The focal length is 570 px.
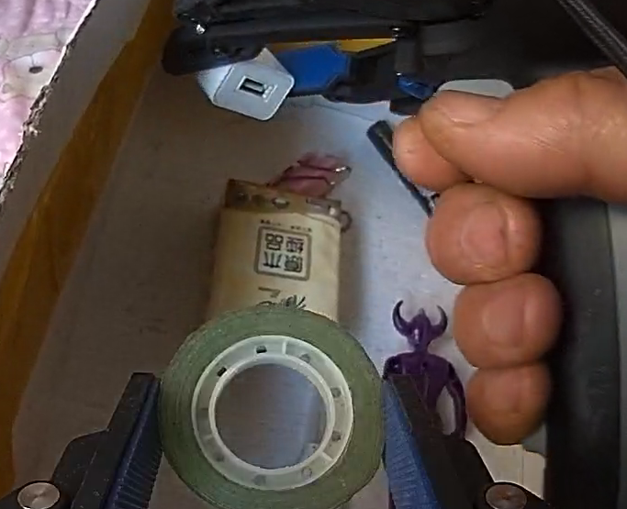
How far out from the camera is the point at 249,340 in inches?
4.73

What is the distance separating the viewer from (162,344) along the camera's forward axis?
22.7cm

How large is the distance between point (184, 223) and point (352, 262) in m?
0.082

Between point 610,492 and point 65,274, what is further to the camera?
point 65,274

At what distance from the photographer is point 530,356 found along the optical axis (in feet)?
0.339

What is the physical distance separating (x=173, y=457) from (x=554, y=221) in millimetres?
90

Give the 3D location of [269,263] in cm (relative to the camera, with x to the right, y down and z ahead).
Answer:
(-1.8, 0.4, 23.1)

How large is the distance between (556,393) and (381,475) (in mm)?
142

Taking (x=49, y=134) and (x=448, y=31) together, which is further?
(x=49, y=134)

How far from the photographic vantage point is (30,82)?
0.883ft

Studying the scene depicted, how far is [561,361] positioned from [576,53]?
0.193 feet

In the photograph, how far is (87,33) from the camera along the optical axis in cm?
14.4

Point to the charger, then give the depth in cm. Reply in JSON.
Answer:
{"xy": [248, 91], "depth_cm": 20.0}

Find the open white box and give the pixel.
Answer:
(55, 149)

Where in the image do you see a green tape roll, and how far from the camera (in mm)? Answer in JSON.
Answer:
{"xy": [275, 506], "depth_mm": 108}

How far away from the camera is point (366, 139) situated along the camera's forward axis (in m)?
0.313

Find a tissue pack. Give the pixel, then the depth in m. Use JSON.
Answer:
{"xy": [280, 259], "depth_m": 0.233}

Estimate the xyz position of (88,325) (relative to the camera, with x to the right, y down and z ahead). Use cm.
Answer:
(-9.2, 3.0, 22.0)

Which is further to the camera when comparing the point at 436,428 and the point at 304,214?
the point at 304,214

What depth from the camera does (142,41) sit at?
0.233m

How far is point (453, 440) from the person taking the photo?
0.317ft
